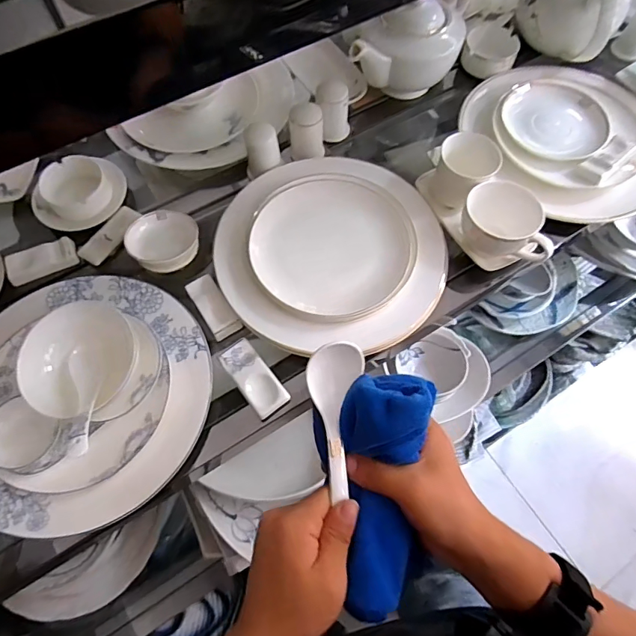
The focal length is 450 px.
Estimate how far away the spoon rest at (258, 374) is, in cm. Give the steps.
Endpoints: (229, 347), (277, 410)
Real size ≈ 8.3 cm
Size in pixels = √((277 - 229)² + (410 - 347)²) = 79 px
Distance from the camera = focal length × real size / size in pixels = 450 × 8.3 / 79 = 47.3 cm
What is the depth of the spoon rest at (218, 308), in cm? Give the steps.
Endpoints: (196, 279), (230, 335)
Real size ≈ 7.4 cm
Size in pixels = √((230 - 196)² + (335 - 279)²) = 66 px
Distance from the camera = focal length × real size / size in pixels = 450 × 7.4 / 66 = 50.5 cm
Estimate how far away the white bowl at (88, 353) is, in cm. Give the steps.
Endpoints: (16, 363), (160, 363)
Real size ≈ 13.8 cm
Size in pixels = 160 - 16 = 144 px
Distance from the camera = focal length × real size / size in pixels = 450 × 13.8 / 144 = 43.1 cm
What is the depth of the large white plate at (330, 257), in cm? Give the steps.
Endpoints: (212, 257), (447, 257)
Real size ≈ 26.6 cm
Size in pixels = 447 - 212 = 235 px
Distance from the camera = focal length × real size / size in pixels = 450 × 26.6 / 235 = 50.9 cm
